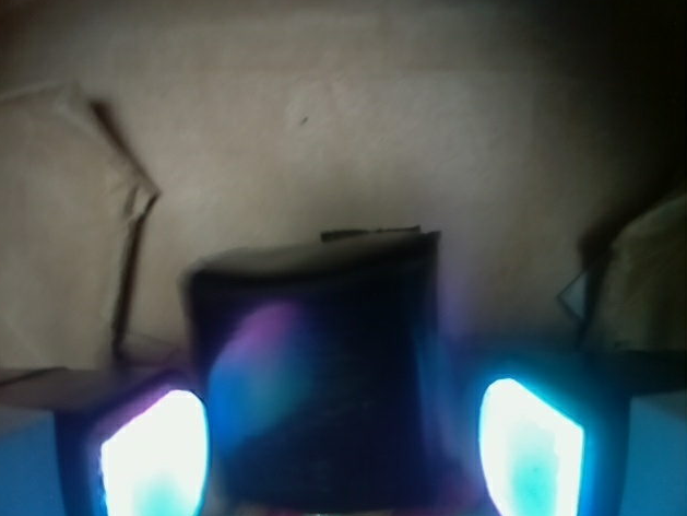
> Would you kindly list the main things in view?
Dark boxy object, two glowing gripper fingertips, brown cardboard-like surfaces
> Say the depth of the black box at (322,368). Roughly is fine.
0.06 metres
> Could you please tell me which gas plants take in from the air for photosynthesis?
Plants take in carbon dioxide for photosynthesis.
> Tell me how far it is between the black box at (322,368) and the spot at pixel (155,16). Roughly is fine.
0.08 metres
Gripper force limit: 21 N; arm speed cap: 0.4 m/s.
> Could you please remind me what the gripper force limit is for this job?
The gripper force limit is 21 N.
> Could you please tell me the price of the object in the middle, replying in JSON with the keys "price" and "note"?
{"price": null, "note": "The price can't be told from the photo."}
> What's the depth of the spot at pixel (153,137) in this frame? Roughly is fine.
0.07 metres
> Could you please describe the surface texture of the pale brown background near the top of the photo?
It looks mostly plain and smooth, with a tiny dark speck on it.
